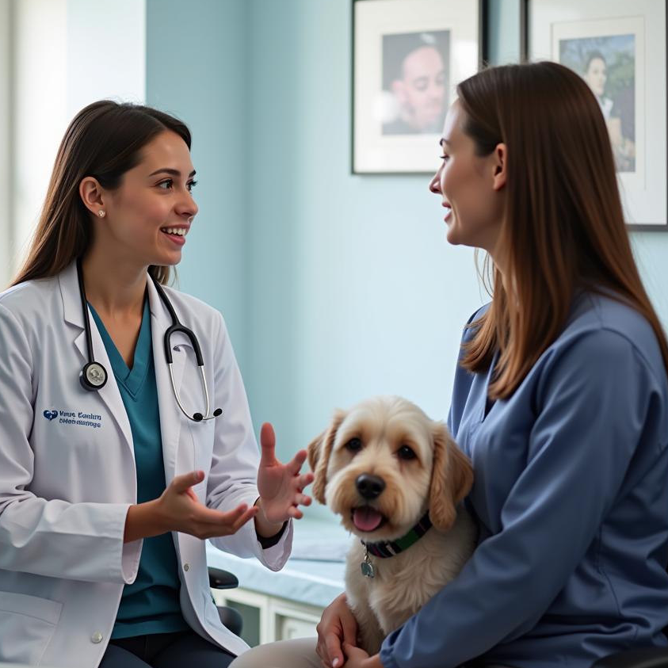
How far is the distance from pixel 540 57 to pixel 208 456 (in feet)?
4.58

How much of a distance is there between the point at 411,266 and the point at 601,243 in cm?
159

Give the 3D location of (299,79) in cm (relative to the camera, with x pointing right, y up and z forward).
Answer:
(-10, 76, 333)

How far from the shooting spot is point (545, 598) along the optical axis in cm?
142

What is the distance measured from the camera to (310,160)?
3.33m

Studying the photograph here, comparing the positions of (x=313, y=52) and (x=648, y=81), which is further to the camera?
(x=313, y=52)

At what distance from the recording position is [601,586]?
1456 mm

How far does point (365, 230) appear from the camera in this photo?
3207mm

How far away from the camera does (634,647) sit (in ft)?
4.74

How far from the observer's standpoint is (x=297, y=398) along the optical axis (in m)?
3.42

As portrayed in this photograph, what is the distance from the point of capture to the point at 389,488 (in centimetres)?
145

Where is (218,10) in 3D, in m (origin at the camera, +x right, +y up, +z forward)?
(-0.35, 0.97, 3.34)

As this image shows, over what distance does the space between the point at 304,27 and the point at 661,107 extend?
1183 millimetres

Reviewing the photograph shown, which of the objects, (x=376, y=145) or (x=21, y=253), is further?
(x=376, y=145)

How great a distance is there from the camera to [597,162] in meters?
1.55

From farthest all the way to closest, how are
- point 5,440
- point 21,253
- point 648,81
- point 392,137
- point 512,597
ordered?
1. point 392,137
2. point 648,81
3. point 21,253
4. point 5,440
5. point 512,597

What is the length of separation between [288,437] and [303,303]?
42 cm

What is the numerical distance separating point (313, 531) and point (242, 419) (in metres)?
1.18

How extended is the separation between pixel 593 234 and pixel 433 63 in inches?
62.6

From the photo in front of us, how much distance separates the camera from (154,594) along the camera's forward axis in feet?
6.09

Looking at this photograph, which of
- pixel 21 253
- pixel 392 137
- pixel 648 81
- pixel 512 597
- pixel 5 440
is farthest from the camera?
pixel 392 137

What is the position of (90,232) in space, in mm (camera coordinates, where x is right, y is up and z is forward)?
(-429, 179, 1962)

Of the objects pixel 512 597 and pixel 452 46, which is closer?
pixel 512 597
